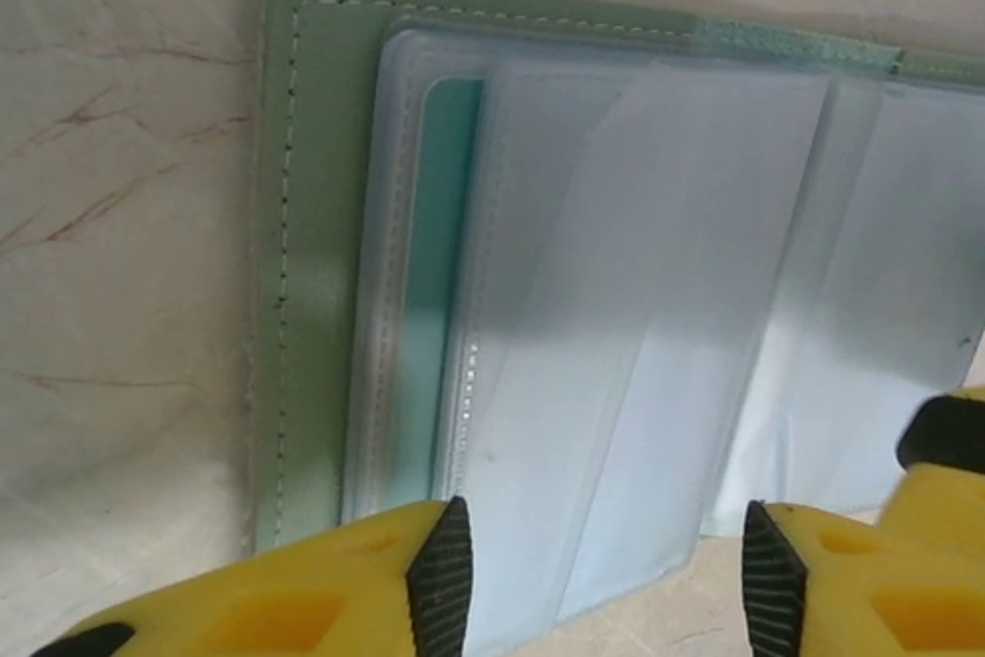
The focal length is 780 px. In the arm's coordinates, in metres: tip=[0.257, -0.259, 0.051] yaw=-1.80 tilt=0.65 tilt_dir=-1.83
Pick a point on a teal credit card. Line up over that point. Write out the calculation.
Teal credit card: at (448, 285)
Where the gripper would land: (515, 448)
Error right in the picture ≈ -0.006 m
Error up in the picture ≈ 0.027 m
Picture right, in the arm's axes = (cos(yaw), sin(yaw)) = (cos(-1.80), sin(-1.80)) = (-0.227, -0.974)
Picture up, in the arm's axes = (-sin(yaw), cos(yaw)) = (0.974, -0.227)
Move = error right * picture right + error up * picture up = -0.006 * (-0.227, -0.974) + 0.027 * (0.974, -0.227) = (0.028, 0.000) m
New position = tip + move = (0.257, -0.259) + (0.028, 0.000) = (0.285, -0.259) m
Length of the move = sqrt(0.028^2 + 0.000^2) = 0.028 m
Lined up before moving (within 0.02 m)? 0.028 >= 0.02, so no
